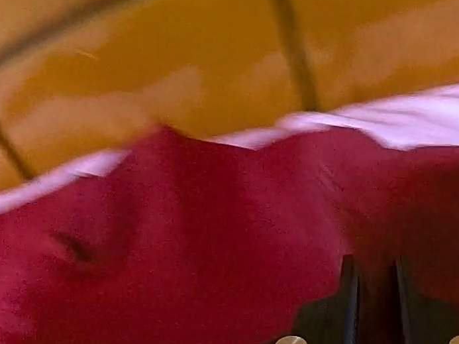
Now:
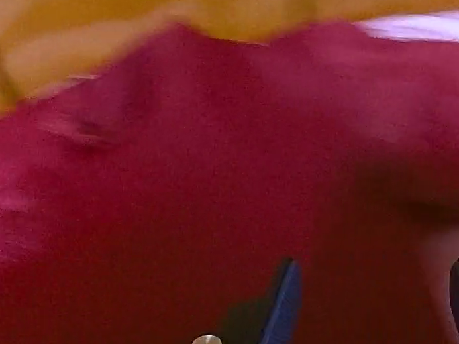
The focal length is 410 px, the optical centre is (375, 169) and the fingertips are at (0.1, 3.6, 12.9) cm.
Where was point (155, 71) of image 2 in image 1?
[140, 185]
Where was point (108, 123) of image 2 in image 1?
[96, 245]
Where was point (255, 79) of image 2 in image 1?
[249, 191]
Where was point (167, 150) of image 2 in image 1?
[158, 273]
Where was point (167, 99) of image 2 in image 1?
[155, 216]
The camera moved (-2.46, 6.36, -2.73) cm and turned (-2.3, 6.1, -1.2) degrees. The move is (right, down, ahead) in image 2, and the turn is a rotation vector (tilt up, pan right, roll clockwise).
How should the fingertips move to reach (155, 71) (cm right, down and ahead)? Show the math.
Match in image 1: (140, 185)
Lens distortion: too large to triangulate
Depth by eye ≈ 24.9 cm
Right of the camera ≈ -15.3 cm
Down from the camera ≈ -6.8 cm
Offset = (right, down, depth) − fingertips = (-15.3, -6.8, 24.9) − (0.1, 3.6, 12.9) = (-15.4, -10.4, 12.0) cm
Would closing now pinch that exact spot? no
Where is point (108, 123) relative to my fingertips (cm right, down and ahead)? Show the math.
Match in image 1: (96, 245)
Lens distortion: too large to triangulate
Depth by eye ≈ 23.0 cm
Right of the camera ≈ -17.9 cm
Down from the camera ≈ -3.0 cm
Offset = (right, down, depth) − fingertips = (-17.9, -3.0, 23.0) − (0.1, 3.6, 12.9) = (-18.0, -6.6, 10.1) cm
Would closing now pinch that exact spot? no
